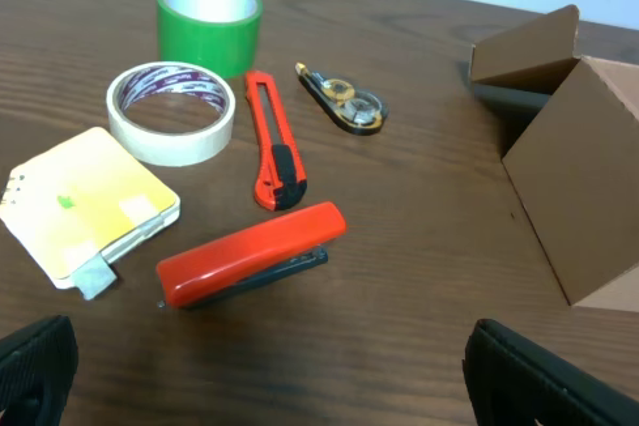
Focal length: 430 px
Prompt: Sweeping upward from the bottom border of the picture, would the green tape roll be reached before the stapler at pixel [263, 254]?
Response: no

Prompt: Which statement about distance from the camera is true: the green tape roll is nearer or the stapler is nearer?
Response: the stapler is nearer

Prompt: If the two objects were actually the same size, which would look bigger in the image, the stapler or the green tape roll?
Response: the stapler

